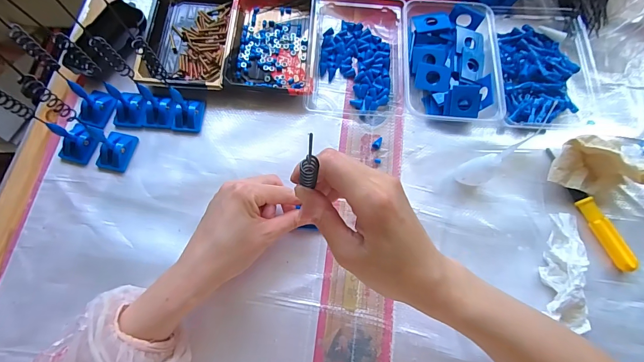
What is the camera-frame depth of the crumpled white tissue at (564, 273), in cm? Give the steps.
Edges: (568, 213), (571, 330)
True size across the line of sight ≈ 11.9 cm
Size in the image = √((571 − 568)² + (330 − 213)²) = 117 px
Focal length ≈ 340 px
Depth = focal length × true size / size in the image = 340 × 11.9 / 117 = 34.6 cm
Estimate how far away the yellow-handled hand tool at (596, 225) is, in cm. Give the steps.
Edges: (575, 189), (631, 272)
True size across the line of sight ≈ 10.9 cm
Size in the image = √((631 − 575)² + (272 − 189)²) = 100 px
Depth = focal length × true size / size in the image = 340 × 10.9 / 100 = 37.1 cm
